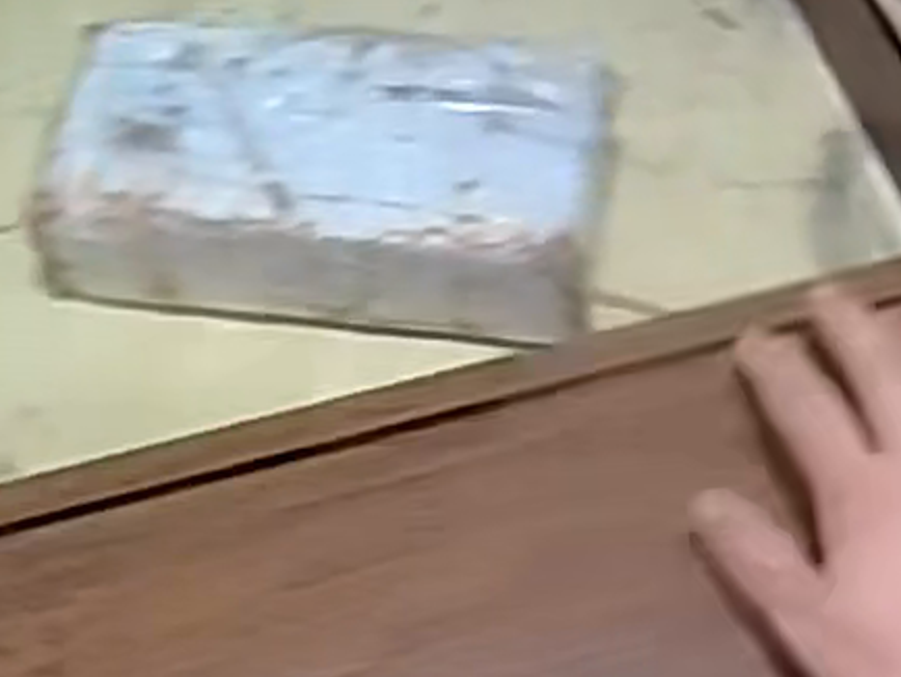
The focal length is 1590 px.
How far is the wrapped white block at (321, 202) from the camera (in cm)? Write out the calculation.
Endpoints: (45, 147), (604, 206)
Real size ~ 21.7 cm
Size in pixels = sqrt((604 - 45)**2 + (206 - 147)**2) = 562 px
Depth = focal length * real size / size in pixels = 1590 * 21.7 / 562 = 61.4 cm
